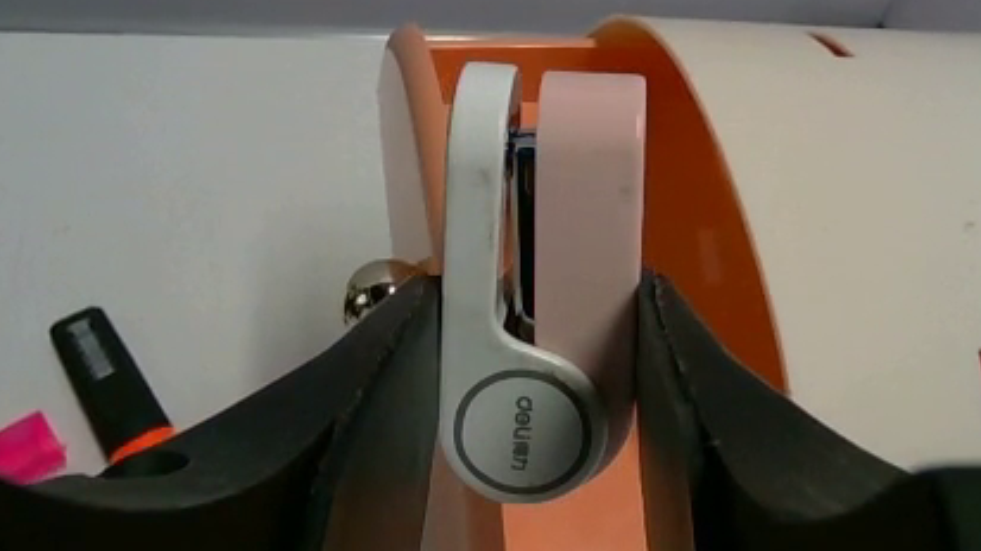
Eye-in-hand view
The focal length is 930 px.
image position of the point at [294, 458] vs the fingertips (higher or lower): lower
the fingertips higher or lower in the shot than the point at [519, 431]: higher
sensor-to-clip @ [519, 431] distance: 13.4 cm
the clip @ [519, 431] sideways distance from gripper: left: 0.2 cm
